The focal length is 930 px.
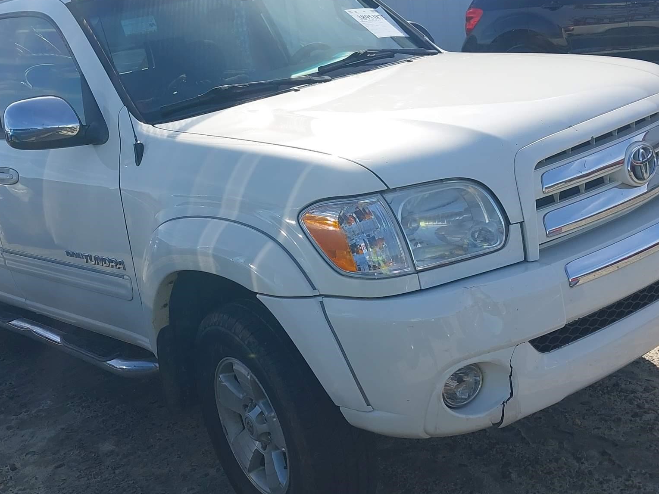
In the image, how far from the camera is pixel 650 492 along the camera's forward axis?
3.22m

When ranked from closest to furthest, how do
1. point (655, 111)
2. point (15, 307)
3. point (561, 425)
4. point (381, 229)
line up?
point (381, 229) < point (655, 111) < point (561, 425) < point (15, 307)

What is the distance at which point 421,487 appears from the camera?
3.45 m

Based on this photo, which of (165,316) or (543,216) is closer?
(543,216)

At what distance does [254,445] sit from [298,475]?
343 millimetres

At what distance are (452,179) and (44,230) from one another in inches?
79.1

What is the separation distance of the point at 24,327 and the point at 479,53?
8.14 feet

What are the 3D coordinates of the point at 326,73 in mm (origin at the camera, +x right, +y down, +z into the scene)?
(-13, -717, 3813)

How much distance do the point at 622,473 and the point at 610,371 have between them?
665mm

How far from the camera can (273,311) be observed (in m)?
2.79

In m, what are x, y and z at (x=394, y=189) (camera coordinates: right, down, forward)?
(0.18, -0.16, 2.62)

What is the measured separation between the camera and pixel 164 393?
353 centimetres

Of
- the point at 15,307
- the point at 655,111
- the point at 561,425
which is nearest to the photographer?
the point at 655,111

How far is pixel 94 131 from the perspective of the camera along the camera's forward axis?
349cm

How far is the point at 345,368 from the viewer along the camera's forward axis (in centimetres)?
266

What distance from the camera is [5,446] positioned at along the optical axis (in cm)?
425

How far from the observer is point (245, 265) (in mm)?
2804

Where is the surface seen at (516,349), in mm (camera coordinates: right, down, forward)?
(524, 289, 2643)

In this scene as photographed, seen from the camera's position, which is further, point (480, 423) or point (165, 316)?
point (165, 316)

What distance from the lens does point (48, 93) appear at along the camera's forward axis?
395 centimetres

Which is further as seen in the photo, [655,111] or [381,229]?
[655,111]

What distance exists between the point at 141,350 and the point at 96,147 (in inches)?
34.4

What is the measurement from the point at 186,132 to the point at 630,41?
815 cm
